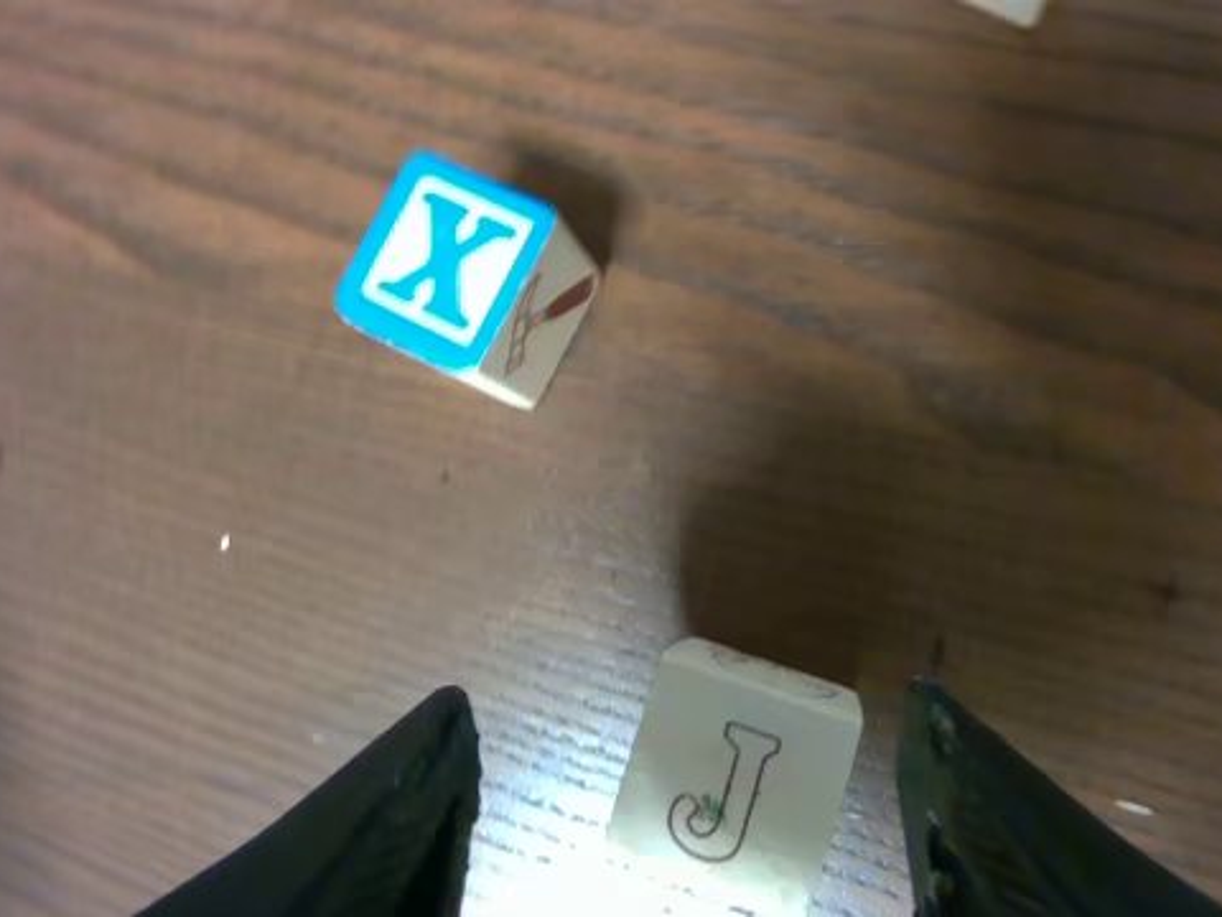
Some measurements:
- How far off is the block seen at (472, 278) from whoever took this picture?
- Estimated at 13 cm.
- Could you tell me whether the block seen at (472, 278) would fit into a gap 8.7 cm wide? (yes/no)
- yes
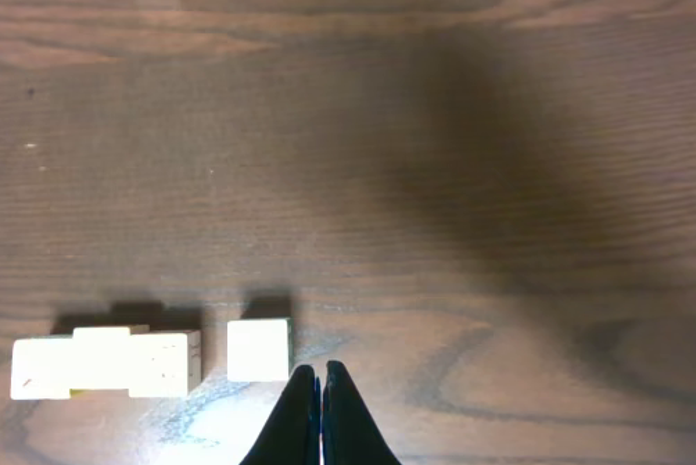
- How far off is the block seen at (258, 337) from whoever took this picture?
- Estimated at 23 cm.
